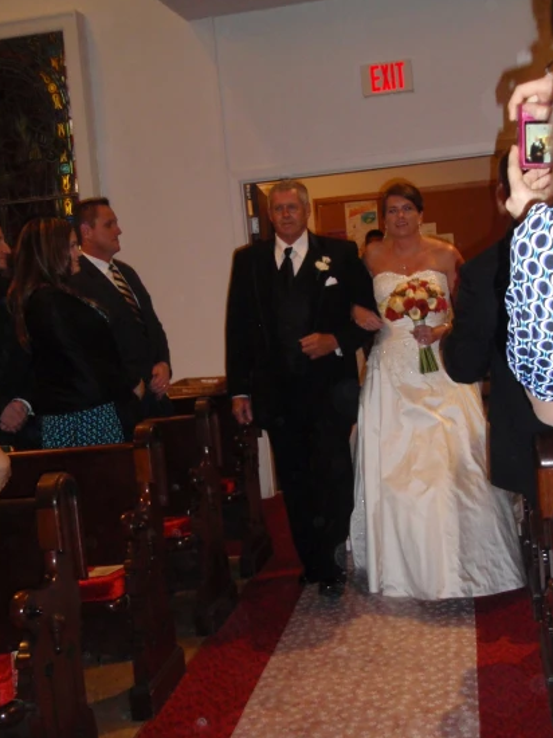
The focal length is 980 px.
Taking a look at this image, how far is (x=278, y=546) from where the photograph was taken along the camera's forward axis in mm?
6010

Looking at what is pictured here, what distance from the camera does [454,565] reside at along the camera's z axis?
15.1 ft

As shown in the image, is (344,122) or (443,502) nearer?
(443,502)

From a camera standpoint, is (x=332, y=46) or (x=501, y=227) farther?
(x=501, y=227)

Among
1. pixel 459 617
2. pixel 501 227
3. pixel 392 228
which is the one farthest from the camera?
pixel 501 227

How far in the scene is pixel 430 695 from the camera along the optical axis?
365cm

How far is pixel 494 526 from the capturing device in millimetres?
4653

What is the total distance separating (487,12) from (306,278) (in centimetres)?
323

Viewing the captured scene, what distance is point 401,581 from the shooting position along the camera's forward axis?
15.5 feet

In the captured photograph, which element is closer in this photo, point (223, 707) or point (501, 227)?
point (223, 707)

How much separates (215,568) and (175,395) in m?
1.87

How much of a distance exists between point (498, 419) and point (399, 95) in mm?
4659

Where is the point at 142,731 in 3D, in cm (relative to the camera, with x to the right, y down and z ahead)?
(-49, 132, 358)

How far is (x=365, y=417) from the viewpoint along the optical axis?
5.03m

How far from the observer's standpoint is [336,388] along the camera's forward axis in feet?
16.3

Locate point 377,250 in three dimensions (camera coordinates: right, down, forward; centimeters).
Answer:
(58, -68, 561)

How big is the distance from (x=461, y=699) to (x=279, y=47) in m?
5.24

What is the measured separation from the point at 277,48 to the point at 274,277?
9.85ft

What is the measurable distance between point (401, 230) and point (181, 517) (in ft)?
6.23

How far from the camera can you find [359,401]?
5034 millimetres

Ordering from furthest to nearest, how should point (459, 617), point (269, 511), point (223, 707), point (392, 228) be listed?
1. point (269, 511)
2. point (392, 228)
3. point (459, 617)
4. point (223, 707)

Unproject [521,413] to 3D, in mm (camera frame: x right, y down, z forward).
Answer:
(760, 140, 3052)

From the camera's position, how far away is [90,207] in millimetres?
5368
